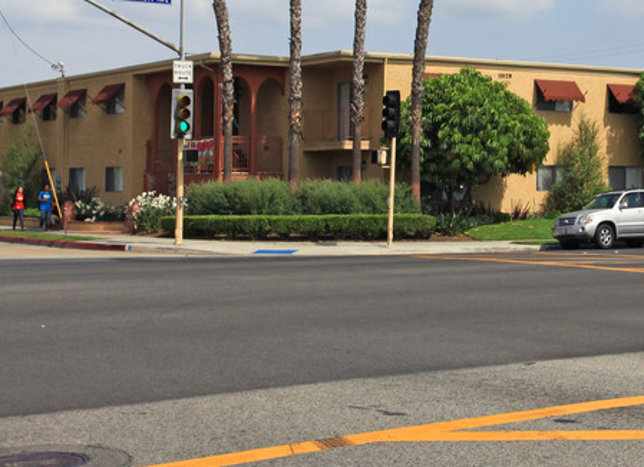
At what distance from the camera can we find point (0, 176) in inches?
2063

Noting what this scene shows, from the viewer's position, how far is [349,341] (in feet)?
43.1

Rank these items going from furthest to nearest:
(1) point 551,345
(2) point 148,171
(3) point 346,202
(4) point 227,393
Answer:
(2) point 148,171
(3) point 346,202
(1) point 551,345
(4) point 227,393

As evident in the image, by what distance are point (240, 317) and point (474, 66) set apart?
3017cm

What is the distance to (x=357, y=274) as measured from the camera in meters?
22.1

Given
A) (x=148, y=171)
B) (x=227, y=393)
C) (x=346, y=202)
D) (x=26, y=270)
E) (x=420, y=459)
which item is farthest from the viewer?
(x=148, y=171)

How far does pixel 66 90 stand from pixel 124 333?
42.1 m

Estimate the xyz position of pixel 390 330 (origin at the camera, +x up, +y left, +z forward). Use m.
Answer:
(-1.09, -0.79, 14.06)

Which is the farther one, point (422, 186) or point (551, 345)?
point (422, 186)

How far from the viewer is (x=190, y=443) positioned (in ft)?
27.6

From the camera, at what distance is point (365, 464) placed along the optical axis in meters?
7.65

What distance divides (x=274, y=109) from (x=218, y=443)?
39.7 m

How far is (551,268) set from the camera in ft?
77.2

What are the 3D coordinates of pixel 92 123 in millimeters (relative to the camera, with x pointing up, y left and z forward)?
(4625, 9510, 52687)

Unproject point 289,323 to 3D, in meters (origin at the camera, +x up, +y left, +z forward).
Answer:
(-1.04, 0.37, 14.66)

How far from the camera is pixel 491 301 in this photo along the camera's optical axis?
17.0 m

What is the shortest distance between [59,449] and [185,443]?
0.79 m

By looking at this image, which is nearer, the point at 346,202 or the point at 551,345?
the point at 551,345

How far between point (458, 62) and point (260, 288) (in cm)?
2618

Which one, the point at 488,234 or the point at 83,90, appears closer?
the point at 488,234

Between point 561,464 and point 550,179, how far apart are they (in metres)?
38.2

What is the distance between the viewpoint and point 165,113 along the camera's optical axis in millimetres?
48823

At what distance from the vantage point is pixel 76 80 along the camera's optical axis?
54.1m
